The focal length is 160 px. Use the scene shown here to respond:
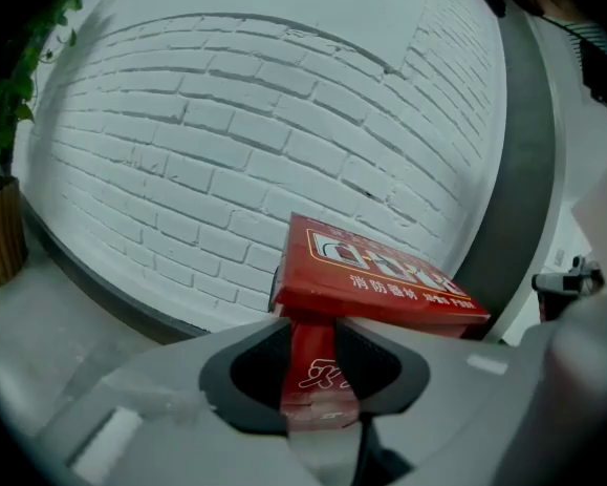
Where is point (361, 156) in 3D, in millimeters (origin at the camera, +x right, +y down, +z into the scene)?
(120, -178, 291)

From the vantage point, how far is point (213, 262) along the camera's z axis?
0.353 meters

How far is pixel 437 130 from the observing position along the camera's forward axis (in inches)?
10.59

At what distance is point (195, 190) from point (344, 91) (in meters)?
0.367

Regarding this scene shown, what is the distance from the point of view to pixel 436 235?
386mm

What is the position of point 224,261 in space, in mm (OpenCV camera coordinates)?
(-187, 46, 354)

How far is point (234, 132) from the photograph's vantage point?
0.251 metres

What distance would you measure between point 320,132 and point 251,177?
163 millimetres

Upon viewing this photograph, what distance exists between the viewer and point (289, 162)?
28.5 centimetres

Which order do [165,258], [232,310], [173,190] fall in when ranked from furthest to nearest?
[232,310]
[165,258]
[173,190]

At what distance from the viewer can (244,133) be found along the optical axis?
254 mm

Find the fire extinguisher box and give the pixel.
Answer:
[387, 273]

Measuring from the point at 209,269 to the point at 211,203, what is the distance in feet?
0.541

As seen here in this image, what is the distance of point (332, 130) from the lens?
0.266 metres

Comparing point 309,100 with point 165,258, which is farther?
point 165,258

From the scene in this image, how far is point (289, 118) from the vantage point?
25.1 cm

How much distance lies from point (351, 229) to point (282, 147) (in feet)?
0.751

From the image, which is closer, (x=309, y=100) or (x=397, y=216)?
(x=309, y=100)
